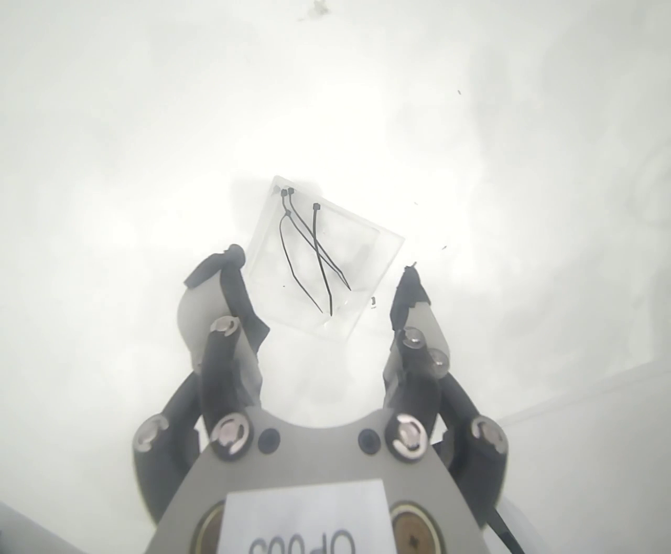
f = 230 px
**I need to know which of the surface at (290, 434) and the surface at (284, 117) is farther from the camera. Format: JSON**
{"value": "surface at (284, 117)"}

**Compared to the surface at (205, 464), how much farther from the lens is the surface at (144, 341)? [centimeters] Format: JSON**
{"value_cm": 16.0}

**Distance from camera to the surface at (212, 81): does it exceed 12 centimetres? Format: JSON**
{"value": true}

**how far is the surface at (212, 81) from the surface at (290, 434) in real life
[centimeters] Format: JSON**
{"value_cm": 20.8}

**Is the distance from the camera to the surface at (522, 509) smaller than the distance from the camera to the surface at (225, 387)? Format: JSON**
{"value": false}

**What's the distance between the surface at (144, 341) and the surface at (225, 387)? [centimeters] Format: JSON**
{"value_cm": 19.7}

